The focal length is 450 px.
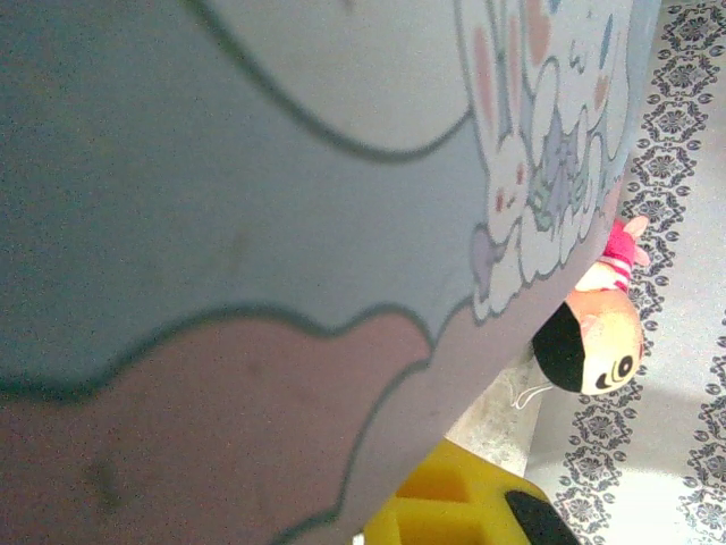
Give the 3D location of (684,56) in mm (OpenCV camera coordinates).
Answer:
(433, -289, 580)

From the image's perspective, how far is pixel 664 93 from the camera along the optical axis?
0.589 metres

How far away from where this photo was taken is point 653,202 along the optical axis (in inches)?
23.11

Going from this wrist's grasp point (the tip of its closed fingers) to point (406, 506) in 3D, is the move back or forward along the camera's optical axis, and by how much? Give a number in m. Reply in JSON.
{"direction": "back", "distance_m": 0.035}

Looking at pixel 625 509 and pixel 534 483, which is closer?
pixel 625 509

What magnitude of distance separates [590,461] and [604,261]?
0.340m

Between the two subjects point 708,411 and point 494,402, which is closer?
point 494,402

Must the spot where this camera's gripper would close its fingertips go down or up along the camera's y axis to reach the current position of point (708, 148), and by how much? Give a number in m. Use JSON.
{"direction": "up", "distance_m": 0.196}

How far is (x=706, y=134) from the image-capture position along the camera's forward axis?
22.10 inches

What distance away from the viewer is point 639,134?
1.975 feet

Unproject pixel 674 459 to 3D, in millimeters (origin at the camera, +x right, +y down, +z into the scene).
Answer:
(401, 230, 555)

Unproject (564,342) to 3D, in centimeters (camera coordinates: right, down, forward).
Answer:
(19.3, 6.1, 41.1)

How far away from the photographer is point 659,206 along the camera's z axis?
22.97 inches

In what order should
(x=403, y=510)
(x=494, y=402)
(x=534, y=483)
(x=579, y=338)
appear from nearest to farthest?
1. (x=403, y=510)
2. (x=494, y=402)
3. (x=579, y=338)
4. (x=534, y=483)

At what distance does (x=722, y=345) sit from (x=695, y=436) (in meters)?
0.116

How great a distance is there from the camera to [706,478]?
0.537 meters

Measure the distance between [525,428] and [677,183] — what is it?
0.375 meters

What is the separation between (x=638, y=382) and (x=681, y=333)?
0.268 ft

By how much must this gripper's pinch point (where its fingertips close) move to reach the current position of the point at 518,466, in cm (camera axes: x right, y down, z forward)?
(19.6, 19.4, 43.9)

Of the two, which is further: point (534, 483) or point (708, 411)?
point (534, 483)

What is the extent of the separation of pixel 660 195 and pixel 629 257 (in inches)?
8.93

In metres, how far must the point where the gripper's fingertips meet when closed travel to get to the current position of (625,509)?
0.659

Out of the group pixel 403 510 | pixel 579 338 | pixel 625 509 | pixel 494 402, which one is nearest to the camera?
pixel 403 510

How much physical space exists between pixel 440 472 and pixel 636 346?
41.9cm

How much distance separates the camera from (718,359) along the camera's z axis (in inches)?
21.22

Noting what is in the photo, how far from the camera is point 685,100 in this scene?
576mm

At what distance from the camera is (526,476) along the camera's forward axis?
646 millimetres
